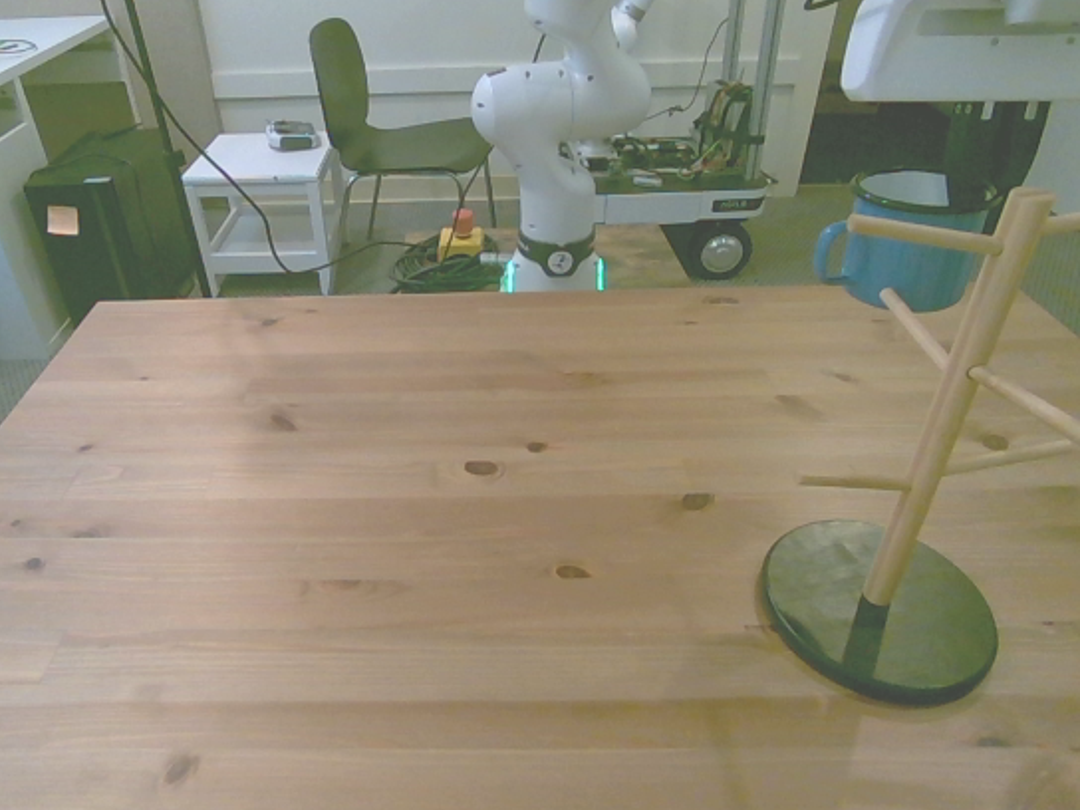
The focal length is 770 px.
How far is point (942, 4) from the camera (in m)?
0.475
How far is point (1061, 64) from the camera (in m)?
0.478
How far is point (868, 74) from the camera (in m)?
0.488
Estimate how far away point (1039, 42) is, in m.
0.475
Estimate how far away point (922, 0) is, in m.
0.472
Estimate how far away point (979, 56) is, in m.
0.480
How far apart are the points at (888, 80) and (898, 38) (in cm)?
2.5
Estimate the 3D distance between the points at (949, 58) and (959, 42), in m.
0.010
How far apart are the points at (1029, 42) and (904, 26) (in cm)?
7.7
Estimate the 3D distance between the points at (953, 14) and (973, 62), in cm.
3.2
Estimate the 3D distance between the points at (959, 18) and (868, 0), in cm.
5.4
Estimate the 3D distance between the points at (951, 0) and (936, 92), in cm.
5.3
